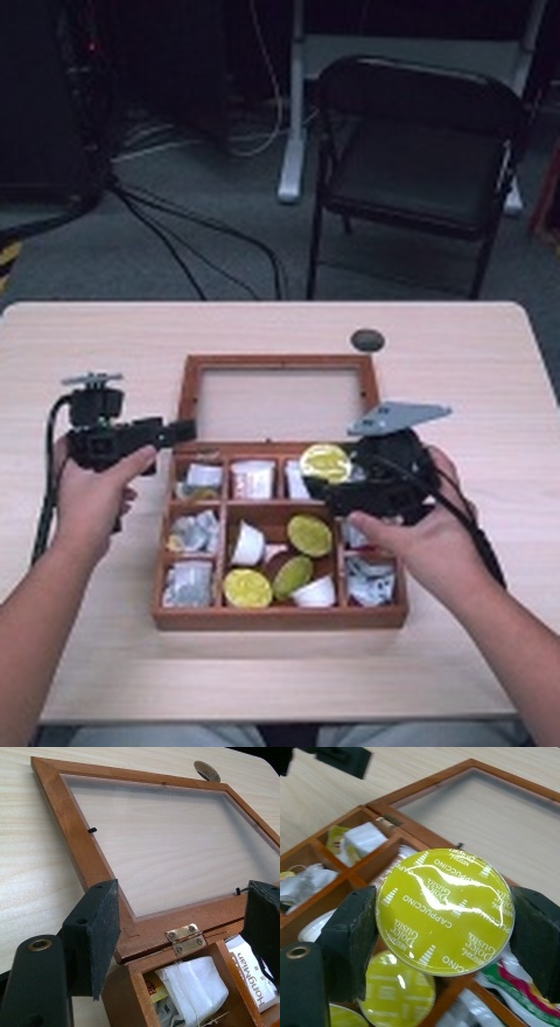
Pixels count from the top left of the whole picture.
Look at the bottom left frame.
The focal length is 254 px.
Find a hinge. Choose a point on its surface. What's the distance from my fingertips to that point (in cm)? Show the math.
Where the fingertips would meet: at (183, 903), depth ≈ 11.4 cm
Hinge: at (186, 940), depth ≈ 15.0 cm
Forward = object depth - fingertip depth = 15.0 - 11.4 = 3.6 cm
Right of the fingertips ≈ 0.5 cm
Down from the fingertips ≈ 2.4 cm
Distance = √(forward² + right² + down²) = √(3.6² + 0.5² + 2.4²) = 4.4 cm
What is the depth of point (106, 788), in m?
0.257
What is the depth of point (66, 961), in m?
0.068
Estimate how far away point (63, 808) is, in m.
0.187
